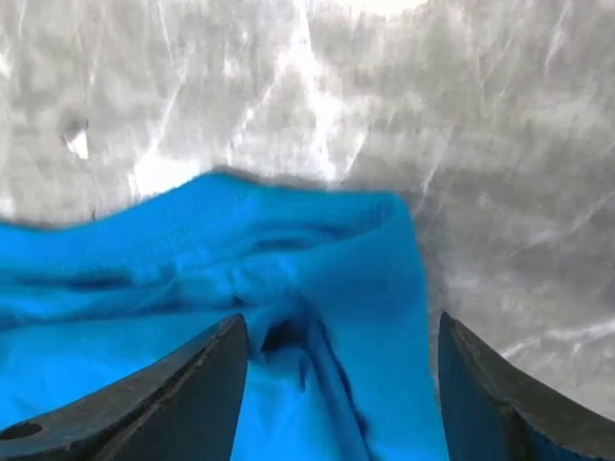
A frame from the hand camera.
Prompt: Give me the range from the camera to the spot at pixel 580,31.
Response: approx. 141 mm

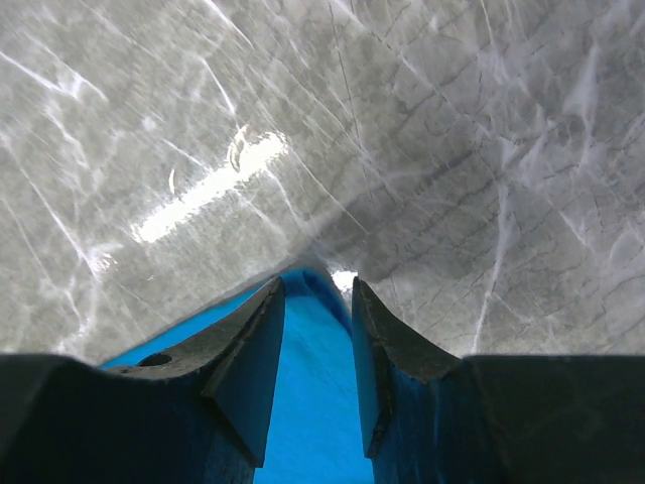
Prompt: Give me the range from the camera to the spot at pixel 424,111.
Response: approx. 128 mm

